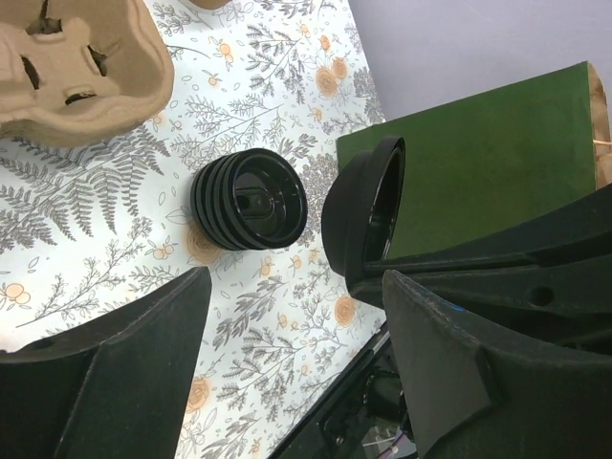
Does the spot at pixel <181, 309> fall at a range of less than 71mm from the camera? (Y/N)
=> N.
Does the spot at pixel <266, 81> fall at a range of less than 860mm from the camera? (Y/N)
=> Y.
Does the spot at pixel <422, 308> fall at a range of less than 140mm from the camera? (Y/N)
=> Y.
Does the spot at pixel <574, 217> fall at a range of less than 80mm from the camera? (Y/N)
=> N.
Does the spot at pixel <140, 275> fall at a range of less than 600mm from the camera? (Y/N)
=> Y.
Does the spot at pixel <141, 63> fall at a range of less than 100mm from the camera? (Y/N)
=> N.
